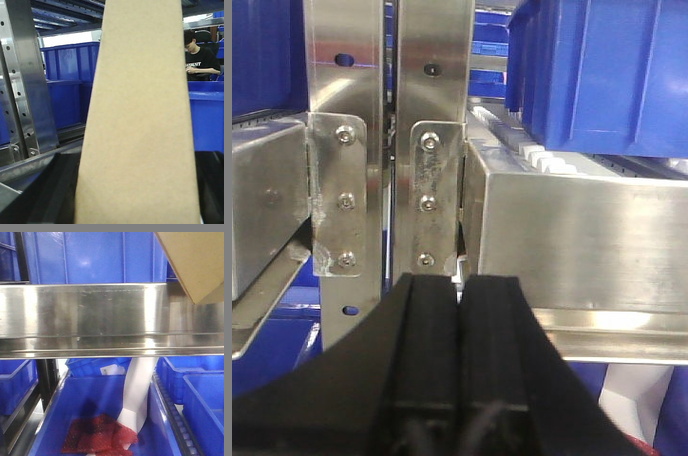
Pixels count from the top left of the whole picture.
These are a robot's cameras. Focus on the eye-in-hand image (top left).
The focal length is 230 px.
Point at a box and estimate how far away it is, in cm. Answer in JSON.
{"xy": [139, 116], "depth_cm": 9.2}
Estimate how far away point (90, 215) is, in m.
0.08
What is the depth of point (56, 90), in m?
0.81
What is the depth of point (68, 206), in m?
0.08
